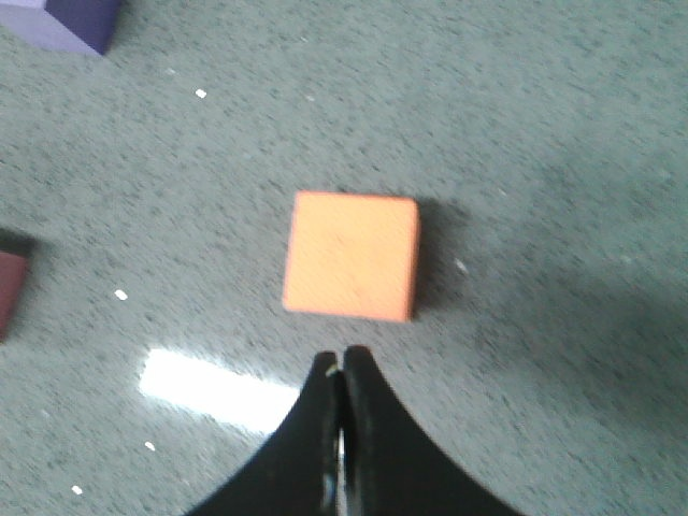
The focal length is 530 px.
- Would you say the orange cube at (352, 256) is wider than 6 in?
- nope
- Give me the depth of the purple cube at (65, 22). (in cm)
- 32.9 cm
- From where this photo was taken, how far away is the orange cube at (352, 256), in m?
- 0.253 m
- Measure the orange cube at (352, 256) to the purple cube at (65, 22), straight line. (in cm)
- 23.8 cm
